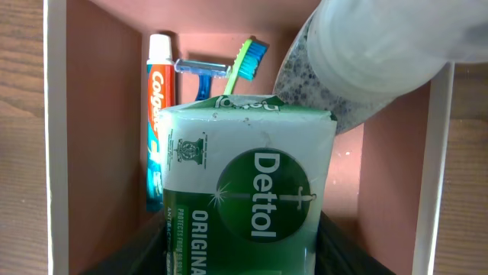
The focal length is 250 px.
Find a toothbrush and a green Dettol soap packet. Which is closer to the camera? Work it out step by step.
Toothbrush: at (253, 50), depth ≈ 18.9 cm
Green Dettol soap packet: at (246, 144), depth ≈ 7.0 cm
Compare the depths: 7.0 < 18.9
Answer: green Dettol soap packet
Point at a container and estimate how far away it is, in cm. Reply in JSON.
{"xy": [382, 199], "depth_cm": 15.7}
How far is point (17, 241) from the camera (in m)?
0.247
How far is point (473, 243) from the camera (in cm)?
19.2
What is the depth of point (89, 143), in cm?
15.4
